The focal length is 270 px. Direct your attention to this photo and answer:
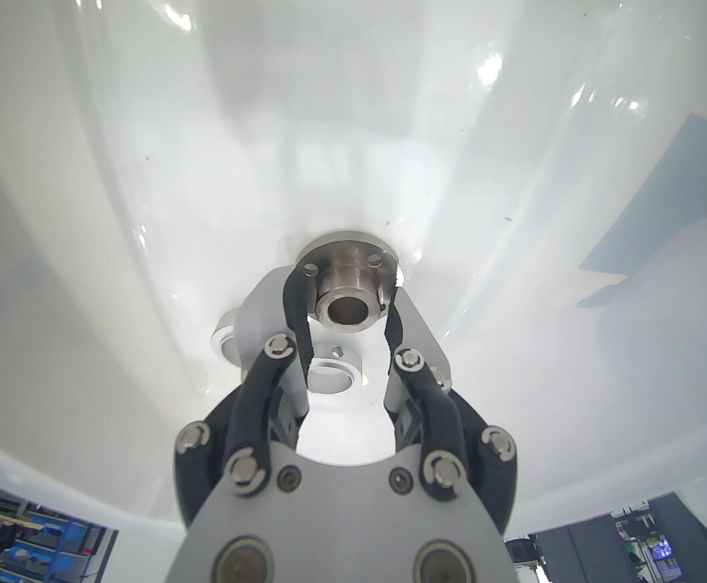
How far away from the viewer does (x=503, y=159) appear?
3.92 inches

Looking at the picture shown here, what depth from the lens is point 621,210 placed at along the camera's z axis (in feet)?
0.36

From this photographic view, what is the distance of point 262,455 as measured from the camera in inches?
2.44

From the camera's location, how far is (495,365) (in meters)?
0.19

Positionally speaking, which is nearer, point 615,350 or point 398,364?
point 398,364

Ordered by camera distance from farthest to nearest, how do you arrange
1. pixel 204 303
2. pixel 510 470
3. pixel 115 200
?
pixel 204 303 > pixel 115 200 > pixel 510 470

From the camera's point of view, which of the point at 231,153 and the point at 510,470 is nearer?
the point at 510,470

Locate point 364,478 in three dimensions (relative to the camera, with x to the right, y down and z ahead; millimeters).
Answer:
(5, 42, 59)

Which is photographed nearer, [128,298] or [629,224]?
[629,224]

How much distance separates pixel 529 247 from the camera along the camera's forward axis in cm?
12.5

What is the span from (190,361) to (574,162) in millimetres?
248

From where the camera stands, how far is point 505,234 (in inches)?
4.77

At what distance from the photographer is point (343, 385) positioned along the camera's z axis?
189 millimetres

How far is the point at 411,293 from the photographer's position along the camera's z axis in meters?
0.15

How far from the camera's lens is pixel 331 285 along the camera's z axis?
120 millimetres

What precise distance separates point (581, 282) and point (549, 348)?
6.1 cm

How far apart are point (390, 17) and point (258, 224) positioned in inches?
3.38

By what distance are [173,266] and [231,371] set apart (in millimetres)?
96

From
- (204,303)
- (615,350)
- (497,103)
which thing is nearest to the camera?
(497,103)

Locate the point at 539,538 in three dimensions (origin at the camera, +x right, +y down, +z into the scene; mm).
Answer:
(2702, 3378, 3305)

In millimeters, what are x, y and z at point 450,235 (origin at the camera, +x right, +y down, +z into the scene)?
(49, -28, 122)

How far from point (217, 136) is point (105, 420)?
0.21 meters
